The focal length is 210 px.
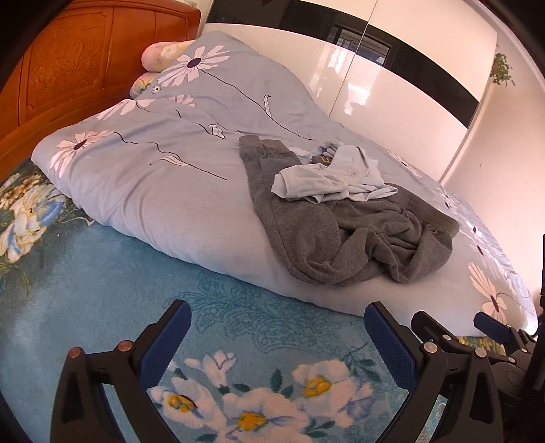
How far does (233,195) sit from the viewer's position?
274 mm

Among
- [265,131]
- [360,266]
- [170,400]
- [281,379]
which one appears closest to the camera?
[170,400]

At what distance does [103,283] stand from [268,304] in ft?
0.64

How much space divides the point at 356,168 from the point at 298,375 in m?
0.36

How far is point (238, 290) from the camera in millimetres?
227

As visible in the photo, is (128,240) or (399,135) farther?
(399,135)

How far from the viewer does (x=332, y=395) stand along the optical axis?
6.41 inches

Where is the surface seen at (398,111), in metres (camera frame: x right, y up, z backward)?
(0.822, 0.859, -1.032)

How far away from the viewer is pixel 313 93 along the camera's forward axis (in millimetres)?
1086

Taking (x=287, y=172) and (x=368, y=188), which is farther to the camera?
(x=368, y=188)

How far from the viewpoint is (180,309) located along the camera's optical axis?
0.09 metres

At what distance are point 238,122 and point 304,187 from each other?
382 millimetres

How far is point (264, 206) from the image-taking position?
10.13 inches

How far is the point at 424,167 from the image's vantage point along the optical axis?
4.014 ft

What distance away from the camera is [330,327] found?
22.2cm

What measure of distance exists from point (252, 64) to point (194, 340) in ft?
2.51

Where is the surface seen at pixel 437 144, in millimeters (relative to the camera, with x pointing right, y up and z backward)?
(1200, 706, -1082)

